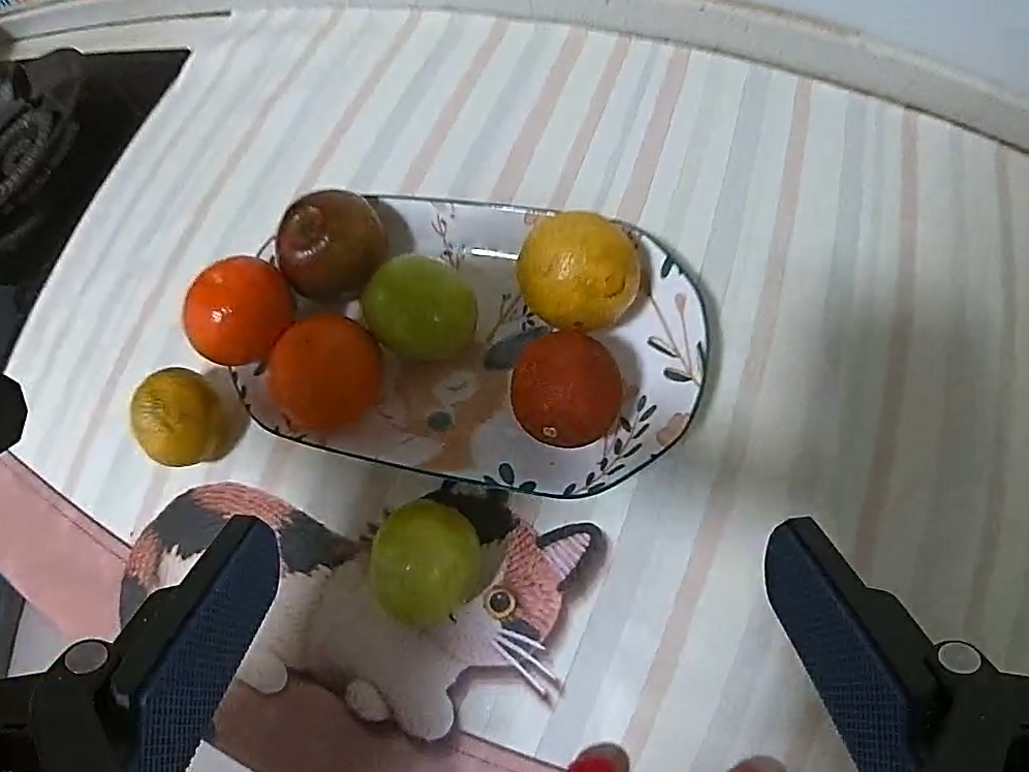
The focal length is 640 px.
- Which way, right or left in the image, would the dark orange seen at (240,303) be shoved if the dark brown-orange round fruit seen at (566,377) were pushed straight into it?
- left
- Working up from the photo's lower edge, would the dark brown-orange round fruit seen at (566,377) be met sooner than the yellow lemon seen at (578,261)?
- yes
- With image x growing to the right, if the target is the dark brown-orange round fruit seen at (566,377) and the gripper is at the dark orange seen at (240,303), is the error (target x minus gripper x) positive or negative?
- positive
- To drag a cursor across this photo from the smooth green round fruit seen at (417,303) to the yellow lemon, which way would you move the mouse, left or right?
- right
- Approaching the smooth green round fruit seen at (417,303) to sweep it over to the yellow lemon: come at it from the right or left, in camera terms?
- left
